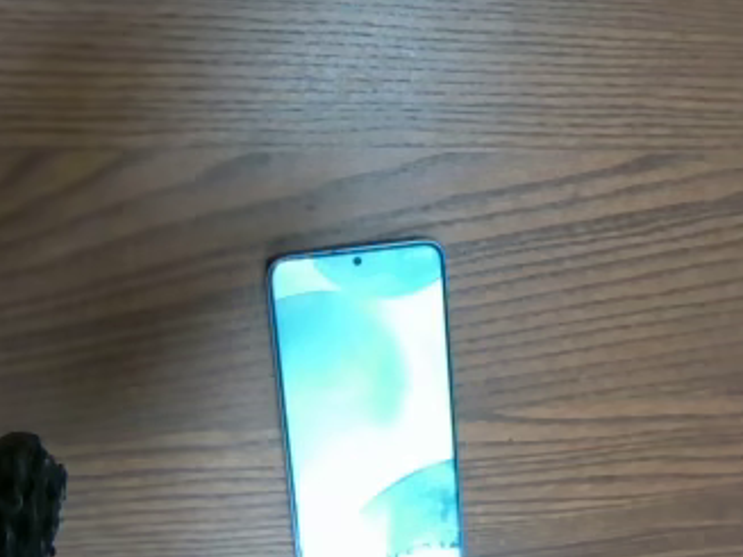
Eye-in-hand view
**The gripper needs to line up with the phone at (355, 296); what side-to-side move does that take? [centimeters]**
2.5cm to the left.

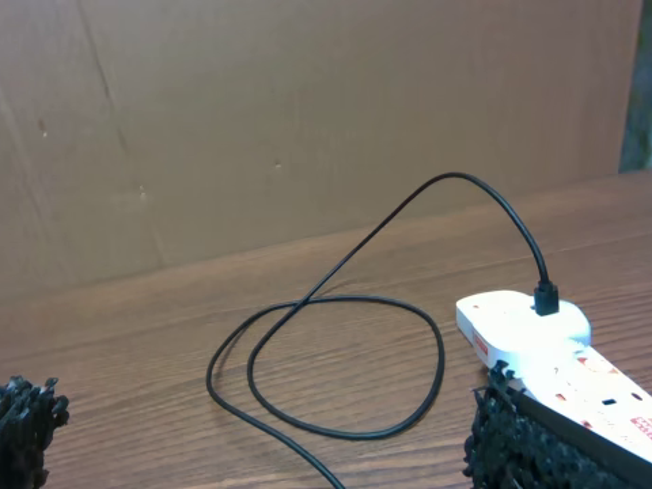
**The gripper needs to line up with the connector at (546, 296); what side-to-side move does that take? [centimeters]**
18.6cm to the right.

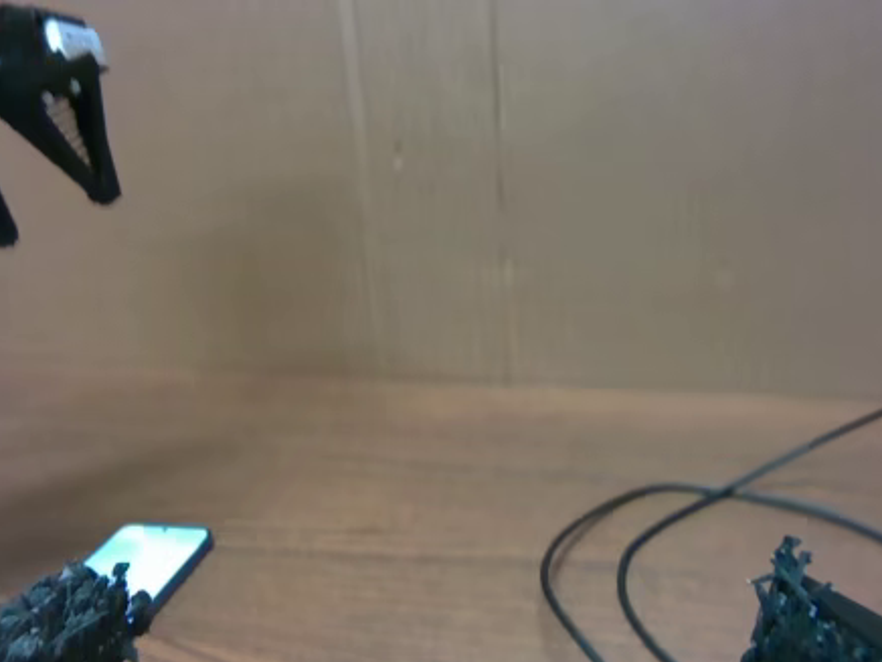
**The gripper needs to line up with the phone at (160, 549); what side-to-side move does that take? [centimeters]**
19.2cm to the left.

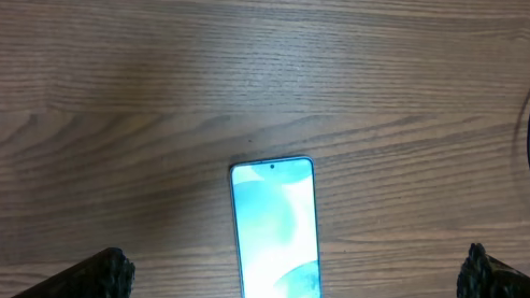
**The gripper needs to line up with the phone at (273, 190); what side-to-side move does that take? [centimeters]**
2.3cm to the left.

